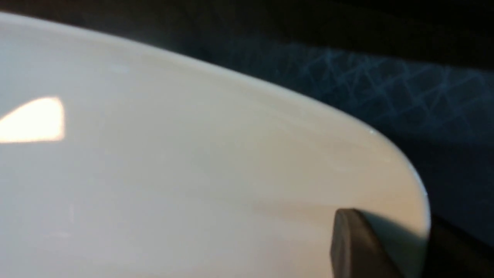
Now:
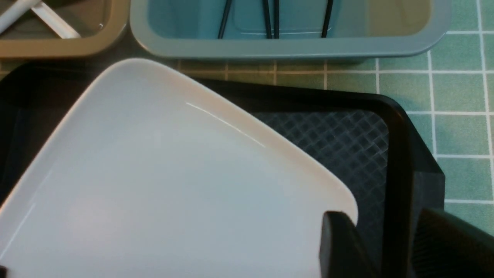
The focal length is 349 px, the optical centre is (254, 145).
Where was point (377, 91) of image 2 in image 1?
out of view
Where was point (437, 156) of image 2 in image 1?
out of view
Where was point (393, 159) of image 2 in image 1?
out of view
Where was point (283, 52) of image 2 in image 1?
out of view
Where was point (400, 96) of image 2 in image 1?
out of view
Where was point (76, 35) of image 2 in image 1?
out of view
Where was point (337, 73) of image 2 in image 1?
out of view
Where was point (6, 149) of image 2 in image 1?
out of view
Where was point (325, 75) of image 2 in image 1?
out of view
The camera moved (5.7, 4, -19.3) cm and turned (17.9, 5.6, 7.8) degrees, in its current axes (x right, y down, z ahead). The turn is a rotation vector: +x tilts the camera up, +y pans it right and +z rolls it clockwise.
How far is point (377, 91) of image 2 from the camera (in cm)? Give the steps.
Same point in image 1: out of view, so can't triangulate
Depth by eye ≈ 32.9 cm
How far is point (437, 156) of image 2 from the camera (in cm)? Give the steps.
Same point in image 1: out of view, so can't triangulate
Depth by eye ≈ 31.4 cm
